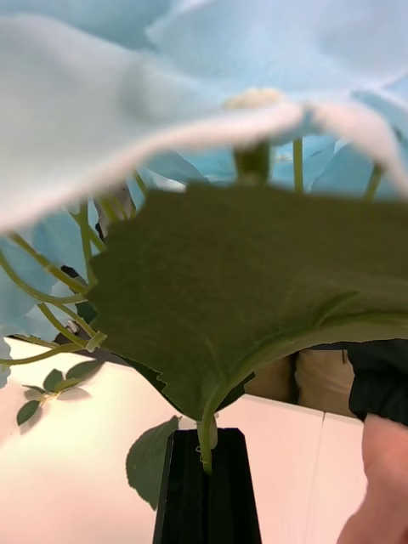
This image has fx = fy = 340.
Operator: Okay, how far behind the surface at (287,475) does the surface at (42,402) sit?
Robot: 159 mm
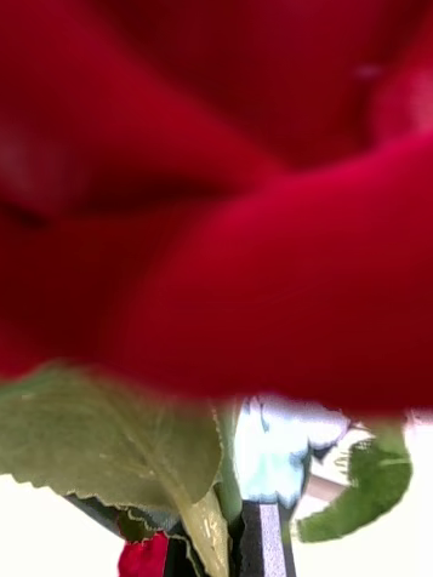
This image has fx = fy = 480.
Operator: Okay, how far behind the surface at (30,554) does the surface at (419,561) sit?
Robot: 100 mm
